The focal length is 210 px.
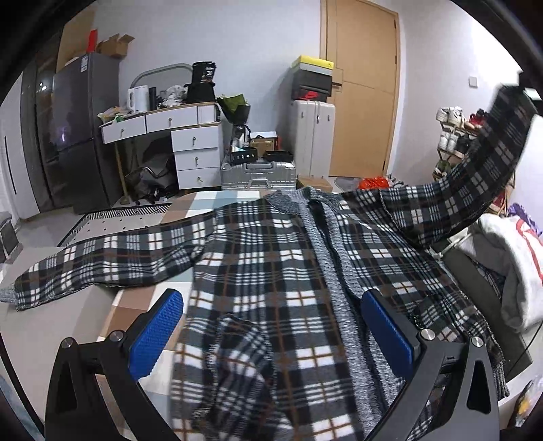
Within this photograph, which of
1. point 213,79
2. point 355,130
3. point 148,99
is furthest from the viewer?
point 355,130

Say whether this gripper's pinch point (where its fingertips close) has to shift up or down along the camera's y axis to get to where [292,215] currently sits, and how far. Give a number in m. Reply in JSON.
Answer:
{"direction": "up", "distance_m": 0.071}

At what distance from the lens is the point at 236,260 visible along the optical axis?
0.335 metres

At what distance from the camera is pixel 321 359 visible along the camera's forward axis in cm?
20.2

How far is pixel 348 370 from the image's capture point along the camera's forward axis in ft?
0.609

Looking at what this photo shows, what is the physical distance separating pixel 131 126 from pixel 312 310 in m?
1.499

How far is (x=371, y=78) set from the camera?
4.523 ft

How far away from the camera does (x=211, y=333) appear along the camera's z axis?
218mm

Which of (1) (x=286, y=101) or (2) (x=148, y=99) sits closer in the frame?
(2) (x=148, y=99)

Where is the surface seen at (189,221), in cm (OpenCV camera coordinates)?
(-17.3, -2.3, 40.7)

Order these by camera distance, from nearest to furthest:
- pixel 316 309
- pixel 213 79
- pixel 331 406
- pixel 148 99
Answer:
pixel 331 406 < pixel 316 309 < pixel 148 99 < pixel 213 79

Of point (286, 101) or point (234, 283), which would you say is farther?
point (286, 101)

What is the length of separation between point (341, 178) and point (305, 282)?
1.831 metres

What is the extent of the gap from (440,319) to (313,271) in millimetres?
229

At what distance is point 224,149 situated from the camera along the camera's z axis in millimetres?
1463

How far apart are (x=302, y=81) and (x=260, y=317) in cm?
145.3

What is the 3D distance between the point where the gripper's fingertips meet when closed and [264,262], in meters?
0.207

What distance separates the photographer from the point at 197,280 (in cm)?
28.2

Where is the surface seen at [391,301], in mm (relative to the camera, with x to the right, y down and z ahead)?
(182, 106, 269)

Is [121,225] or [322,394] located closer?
[322,394]

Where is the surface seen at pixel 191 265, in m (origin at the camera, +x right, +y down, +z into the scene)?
(-0.132, 0.053, 0.317)

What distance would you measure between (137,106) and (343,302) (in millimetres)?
1546

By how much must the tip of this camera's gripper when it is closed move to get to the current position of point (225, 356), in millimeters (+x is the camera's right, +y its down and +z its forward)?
(-49, 94, 55)

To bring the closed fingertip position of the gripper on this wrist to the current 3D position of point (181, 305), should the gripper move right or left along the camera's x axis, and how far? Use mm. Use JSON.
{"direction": "left", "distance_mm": 50}

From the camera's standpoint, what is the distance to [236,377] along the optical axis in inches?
6.46

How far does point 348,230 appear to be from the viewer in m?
0.404

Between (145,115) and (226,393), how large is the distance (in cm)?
150.3
